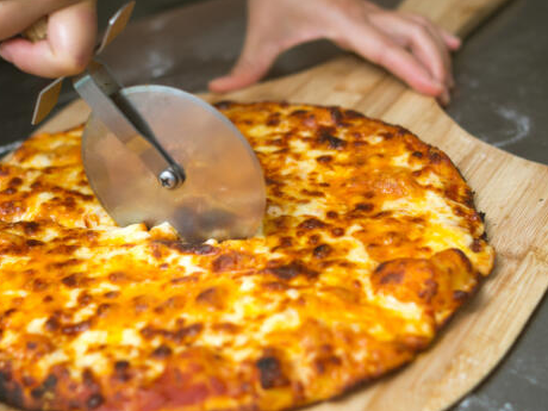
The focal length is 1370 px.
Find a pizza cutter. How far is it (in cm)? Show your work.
Location: (164, 155)
Endpoints: (60, 79), (255, 231)
Span in the image = √((255 - 60)² + (231 - 79)²) = 247 px
Actual span ≈ 13.1 cm
Depth = focal length · actual span / span in the image = 1370 · 13.1 / 247 = 72.7 cm
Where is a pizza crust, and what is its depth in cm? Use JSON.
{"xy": [209, 298], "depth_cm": 67.4}
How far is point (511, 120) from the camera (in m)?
0.86
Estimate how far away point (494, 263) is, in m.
0.71
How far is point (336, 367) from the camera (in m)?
0.64
